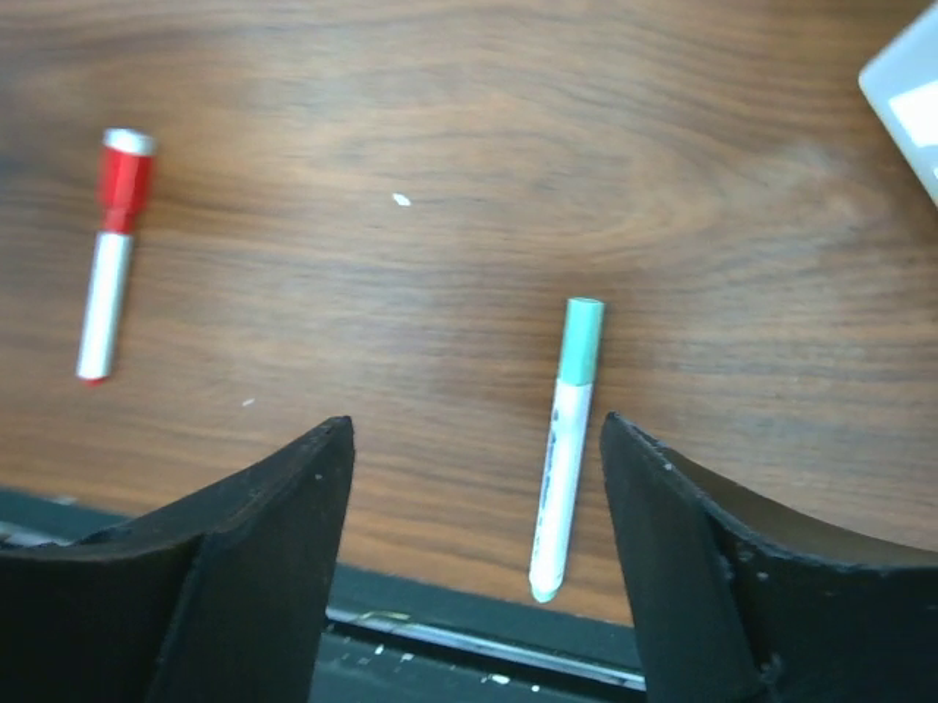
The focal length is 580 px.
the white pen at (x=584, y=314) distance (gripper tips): 3 in
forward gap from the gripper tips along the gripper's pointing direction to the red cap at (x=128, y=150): 5 in
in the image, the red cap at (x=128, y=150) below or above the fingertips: above
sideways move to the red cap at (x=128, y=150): left by 5 in
